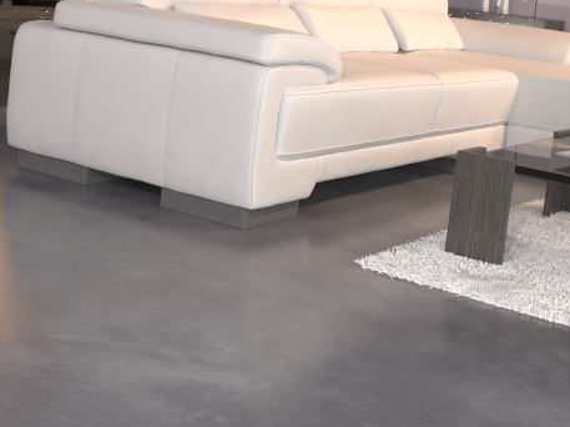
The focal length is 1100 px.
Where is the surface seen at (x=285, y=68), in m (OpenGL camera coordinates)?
(0.00, 0.38, -2.92)

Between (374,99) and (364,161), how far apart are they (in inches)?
8.1

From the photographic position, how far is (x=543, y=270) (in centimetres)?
290

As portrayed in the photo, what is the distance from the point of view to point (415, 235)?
317 centimetres

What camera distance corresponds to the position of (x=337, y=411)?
187 centimetres

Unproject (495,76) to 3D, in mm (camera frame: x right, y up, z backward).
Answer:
(785, 511, -4162)

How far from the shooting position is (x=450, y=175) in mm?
4187

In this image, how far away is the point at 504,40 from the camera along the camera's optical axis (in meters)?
5.03

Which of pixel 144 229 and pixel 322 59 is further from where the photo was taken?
pixel 322 59

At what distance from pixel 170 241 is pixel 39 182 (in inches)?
25.3

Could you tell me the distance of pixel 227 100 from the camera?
9.52 feet

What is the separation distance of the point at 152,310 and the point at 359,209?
50.7 inches

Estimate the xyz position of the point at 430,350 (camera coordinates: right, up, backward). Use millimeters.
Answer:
(280, -260, -2232)

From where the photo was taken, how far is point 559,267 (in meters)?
2.95

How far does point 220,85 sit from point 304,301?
0.74m

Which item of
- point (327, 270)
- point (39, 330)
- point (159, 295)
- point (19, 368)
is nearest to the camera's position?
point (19, 368)

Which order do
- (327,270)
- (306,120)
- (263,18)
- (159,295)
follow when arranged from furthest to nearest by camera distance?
(263,18) > (306,120) > (327,270) > (159,295)

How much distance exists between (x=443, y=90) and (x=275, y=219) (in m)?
0.97

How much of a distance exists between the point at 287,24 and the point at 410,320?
169 centimetres

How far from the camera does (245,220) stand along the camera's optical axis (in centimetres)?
297

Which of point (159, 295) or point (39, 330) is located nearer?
point (39, 330)

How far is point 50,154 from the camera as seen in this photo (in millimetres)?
3282
